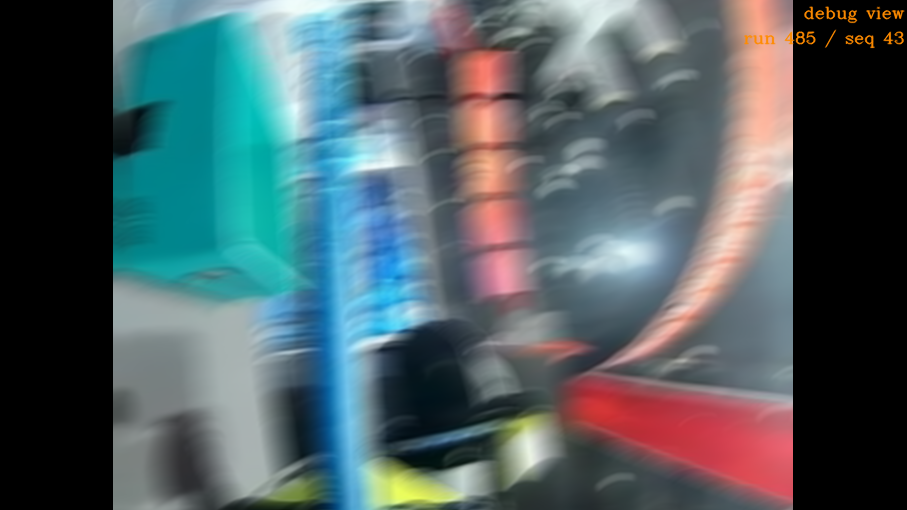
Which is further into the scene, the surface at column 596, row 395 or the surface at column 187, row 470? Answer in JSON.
{"result": "surface at column 596, row 395"}

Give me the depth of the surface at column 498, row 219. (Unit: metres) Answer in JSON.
{"result_m": 6.57}

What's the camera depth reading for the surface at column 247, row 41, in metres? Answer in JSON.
{"result_m": 0.43}

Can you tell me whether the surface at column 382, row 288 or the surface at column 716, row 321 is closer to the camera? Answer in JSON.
{"result": "surface at column 716, row 321"}

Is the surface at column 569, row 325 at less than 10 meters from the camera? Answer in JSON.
{"result": true}

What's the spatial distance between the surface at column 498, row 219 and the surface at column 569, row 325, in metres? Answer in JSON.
{"result_m": 2.02}

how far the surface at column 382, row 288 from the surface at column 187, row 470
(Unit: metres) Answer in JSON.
{"result_m": 5.71}

